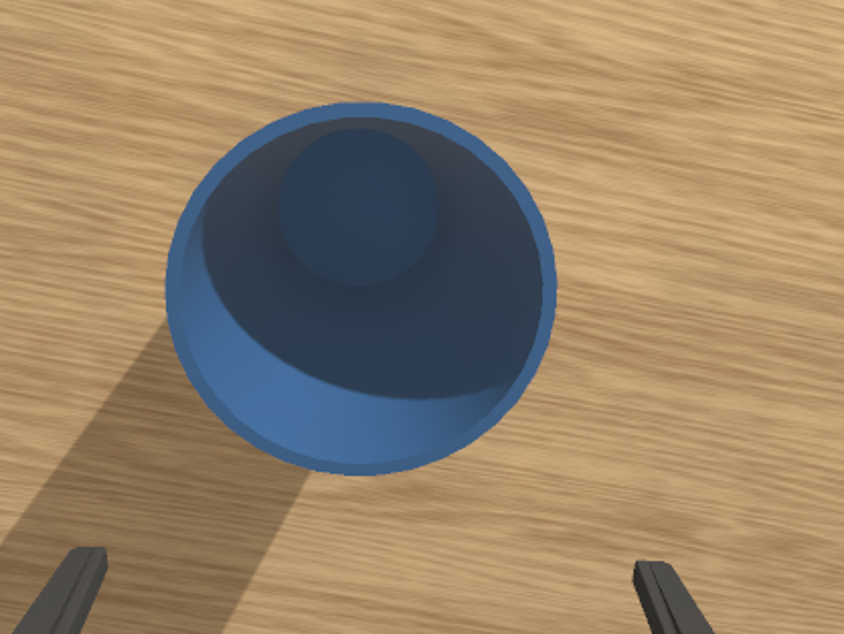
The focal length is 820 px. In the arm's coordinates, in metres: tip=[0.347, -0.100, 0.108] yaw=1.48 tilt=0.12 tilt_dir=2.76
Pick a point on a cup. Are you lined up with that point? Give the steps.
Cup: at (361, 288)
Spot straight below the gripper: (361, 302)
Gap right in the picture ≈ 0.000 m
Gap up in the picture ≈ 0.002 m
Picture right, in the arm's axes = (cos(yaw), sin(yaw)) = (cos(1.48), sin(1.48)) = (0.091, 0.996)
Picture up, in the arm's axes = (-sin(yaw), cos(yaw)) = (-0.996, 0.091)
Move = gap right × picture right + gap up × picture up = 0.000 × (0.091, 0.996) + 0.002 × (-0.996, 0.091) = (-0.002, 0.000) m
New position = tip + move = (0.347, -0.100) + (-0.002, 0.000) = (0.345, -0.100) m
Distance to move = √((-0.002)² + 0.000²) = 0.002 m
Lined up (within 0.02 m)? 0.002 < 0.02, so yes
